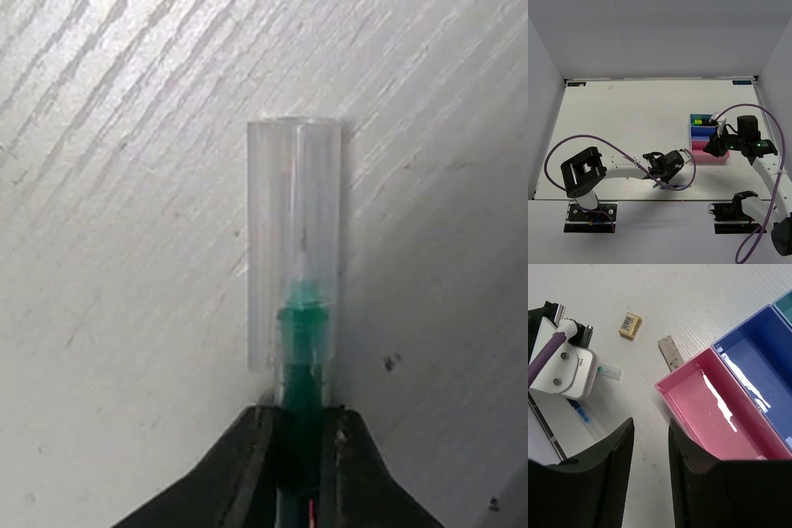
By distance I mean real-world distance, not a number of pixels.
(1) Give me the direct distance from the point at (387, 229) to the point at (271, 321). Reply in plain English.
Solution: Just about 2.6 centimetres.
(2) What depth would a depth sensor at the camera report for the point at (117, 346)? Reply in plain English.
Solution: About 14.9 centimetres.
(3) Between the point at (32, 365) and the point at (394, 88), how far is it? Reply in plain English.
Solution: Around 8.1 centimetres.
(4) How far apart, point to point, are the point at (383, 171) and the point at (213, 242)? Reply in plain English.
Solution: Somewhere around 3.1 centimetres.
